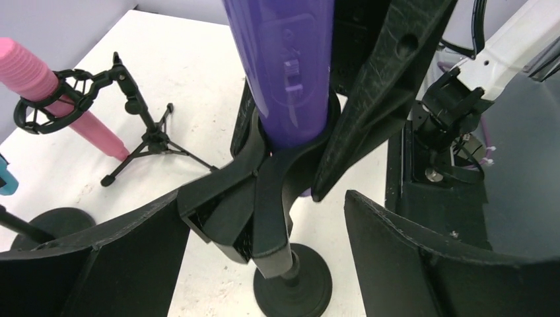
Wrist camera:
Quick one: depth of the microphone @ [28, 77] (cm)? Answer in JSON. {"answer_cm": 30.3}
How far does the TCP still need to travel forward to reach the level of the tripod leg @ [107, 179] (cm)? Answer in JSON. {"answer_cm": 19.3}
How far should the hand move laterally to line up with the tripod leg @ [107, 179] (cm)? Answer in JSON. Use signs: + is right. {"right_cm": -28.3}
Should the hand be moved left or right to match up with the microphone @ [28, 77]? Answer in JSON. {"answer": "left"}
